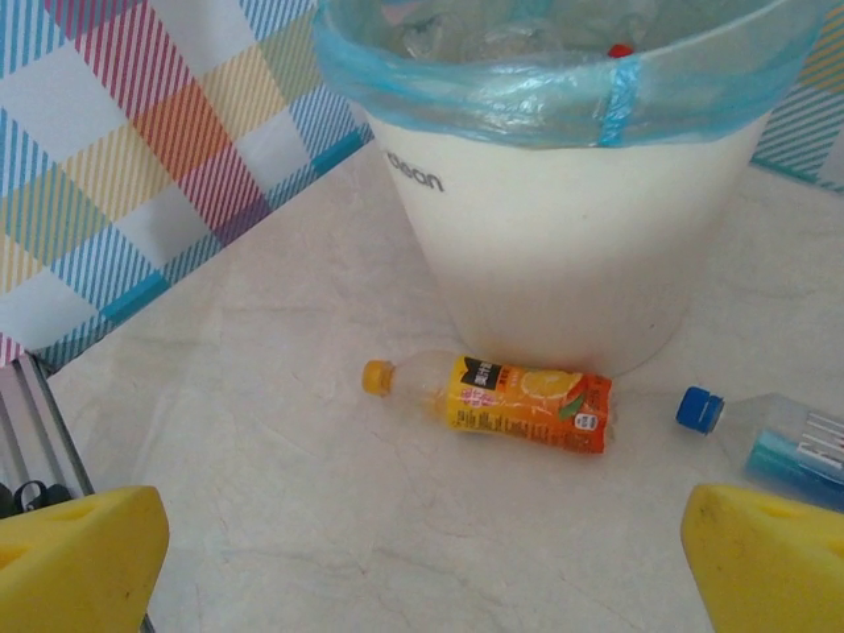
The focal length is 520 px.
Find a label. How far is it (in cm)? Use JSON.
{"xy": [537, 405], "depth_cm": 38.0}
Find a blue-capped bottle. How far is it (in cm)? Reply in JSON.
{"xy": [786, 445], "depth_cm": 33.4}
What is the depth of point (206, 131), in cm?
62.7
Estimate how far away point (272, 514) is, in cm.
43.6
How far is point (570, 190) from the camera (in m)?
0.249
